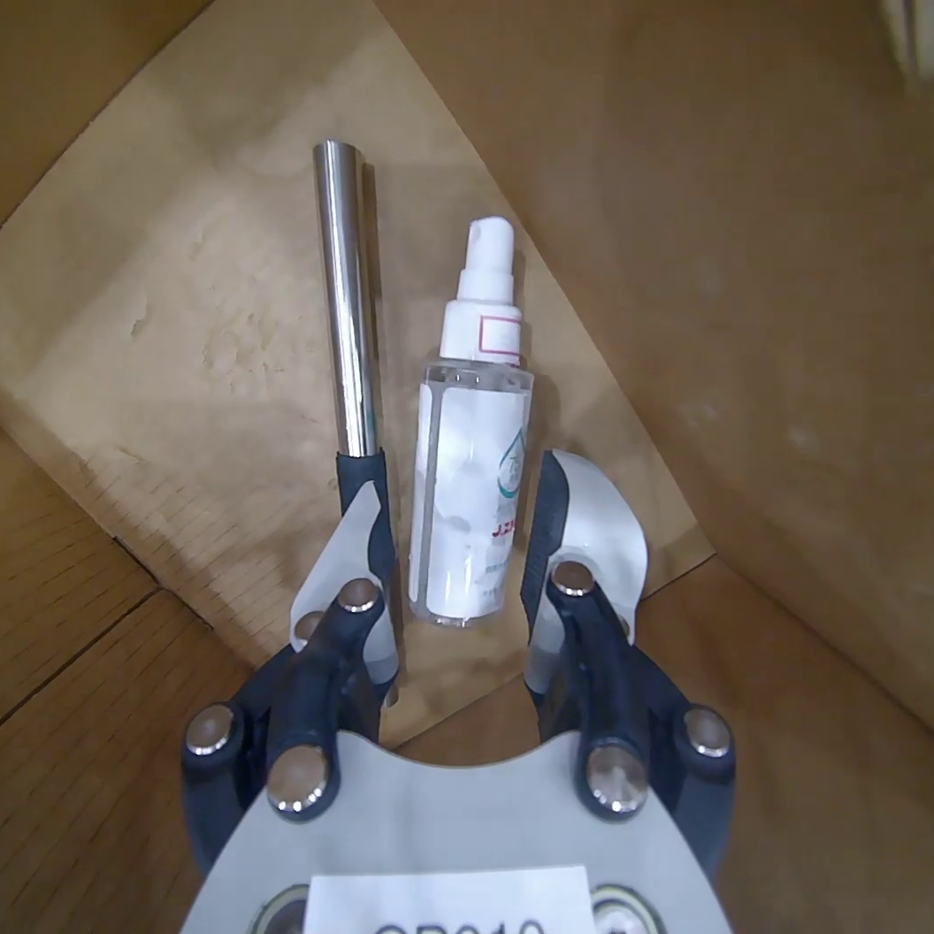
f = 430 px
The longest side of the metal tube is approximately 4 inches.
